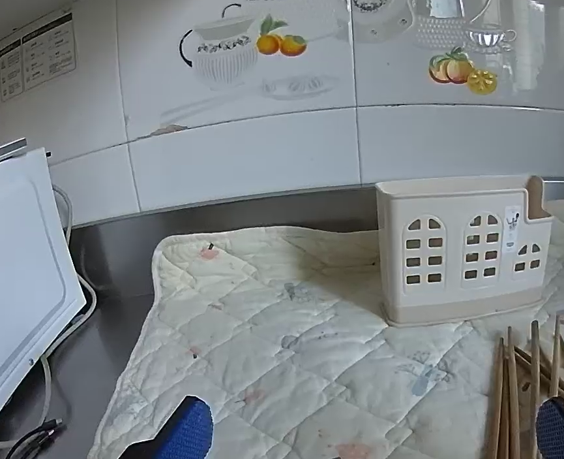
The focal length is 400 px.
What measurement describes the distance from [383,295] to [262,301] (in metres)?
0.154

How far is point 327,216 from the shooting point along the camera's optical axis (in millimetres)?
543

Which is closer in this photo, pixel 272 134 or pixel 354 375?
pixel 354 375

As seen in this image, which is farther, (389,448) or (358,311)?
(358,311)

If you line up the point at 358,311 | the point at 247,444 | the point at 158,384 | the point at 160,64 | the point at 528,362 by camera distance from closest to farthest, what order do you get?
the point at 247,444
the point at 528,362
the point at 158,384
the point at 358,311
the point at 160,64

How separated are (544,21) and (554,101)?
127 millimetres

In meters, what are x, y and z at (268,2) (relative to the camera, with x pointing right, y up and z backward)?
(-0.033, 0.303, -0.481)

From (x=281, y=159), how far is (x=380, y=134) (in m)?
0.138

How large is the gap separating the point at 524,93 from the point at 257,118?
1.235 ft

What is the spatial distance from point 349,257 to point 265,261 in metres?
0.116

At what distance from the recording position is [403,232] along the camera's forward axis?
0.370m

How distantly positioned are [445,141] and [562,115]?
196mm

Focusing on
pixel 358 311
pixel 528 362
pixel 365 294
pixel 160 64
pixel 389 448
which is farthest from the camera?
pixel 160 64

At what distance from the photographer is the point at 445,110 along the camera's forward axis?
0.503m

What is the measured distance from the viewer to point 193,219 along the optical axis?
56.7 cm

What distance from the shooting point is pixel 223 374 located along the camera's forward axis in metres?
0.371

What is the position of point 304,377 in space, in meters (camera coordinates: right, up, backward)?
(0.017, -0.133, -0.348)

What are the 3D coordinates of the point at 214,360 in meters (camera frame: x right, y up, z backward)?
(-0.074, -0.131, -0.396)

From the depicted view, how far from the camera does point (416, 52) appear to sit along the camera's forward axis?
1.581 feet

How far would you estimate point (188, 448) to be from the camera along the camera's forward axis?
97mm

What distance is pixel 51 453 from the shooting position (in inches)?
11.90

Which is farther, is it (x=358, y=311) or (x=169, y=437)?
(x=358, y=311)

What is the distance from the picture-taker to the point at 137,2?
1.610 feet
